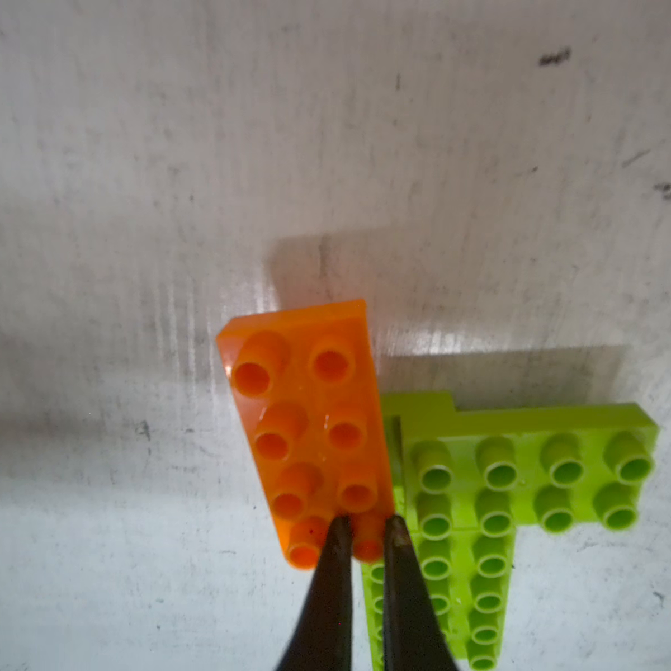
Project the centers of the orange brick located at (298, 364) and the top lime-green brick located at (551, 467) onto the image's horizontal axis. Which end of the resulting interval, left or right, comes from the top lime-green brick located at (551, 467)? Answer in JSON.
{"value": "right"}
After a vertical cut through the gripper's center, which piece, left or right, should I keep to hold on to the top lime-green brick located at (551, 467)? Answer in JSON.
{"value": "right"}
